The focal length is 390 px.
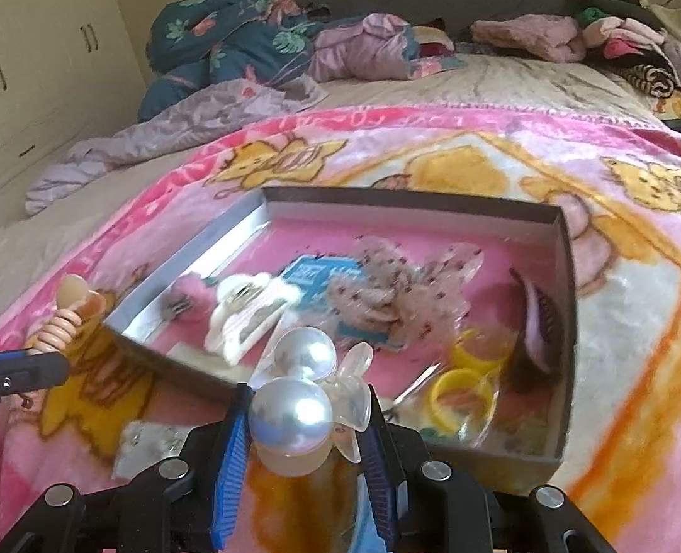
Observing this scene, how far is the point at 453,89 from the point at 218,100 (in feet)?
2.051

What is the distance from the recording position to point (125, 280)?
36.3 centimetres

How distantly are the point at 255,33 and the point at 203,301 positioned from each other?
1.227m

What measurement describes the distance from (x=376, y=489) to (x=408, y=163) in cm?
44.1

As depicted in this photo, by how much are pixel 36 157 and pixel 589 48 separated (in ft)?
9.543

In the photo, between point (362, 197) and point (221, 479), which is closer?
point (221, 479)

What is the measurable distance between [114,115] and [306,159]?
249.3 cm

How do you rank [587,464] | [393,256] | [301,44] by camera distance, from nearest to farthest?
[587,464] < [393,256] < [301,44]

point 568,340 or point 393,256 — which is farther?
point 393,256

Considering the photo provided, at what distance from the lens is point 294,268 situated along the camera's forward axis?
1.087ft

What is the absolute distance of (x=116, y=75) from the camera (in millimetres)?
2171

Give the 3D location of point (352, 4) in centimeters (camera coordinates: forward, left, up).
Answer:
(166.7, -9.8, 143.3)

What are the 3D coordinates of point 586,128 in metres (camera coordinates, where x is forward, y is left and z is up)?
(0.546, -0.438, 0.266)

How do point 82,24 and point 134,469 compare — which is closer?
point 134,469

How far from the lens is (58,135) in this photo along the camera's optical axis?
183.5 centimetres

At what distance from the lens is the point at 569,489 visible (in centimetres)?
14.6

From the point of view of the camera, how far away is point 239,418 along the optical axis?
0.316ft

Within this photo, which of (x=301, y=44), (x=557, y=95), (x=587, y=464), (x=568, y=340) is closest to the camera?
(x=587, y=464)

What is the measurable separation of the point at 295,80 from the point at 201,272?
36.04 inches

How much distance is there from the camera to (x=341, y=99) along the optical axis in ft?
3.121

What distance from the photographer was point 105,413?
0.231 meters

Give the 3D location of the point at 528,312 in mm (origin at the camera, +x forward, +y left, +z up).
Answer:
(202, -107, -19)

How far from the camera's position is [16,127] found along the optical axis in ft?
5.003
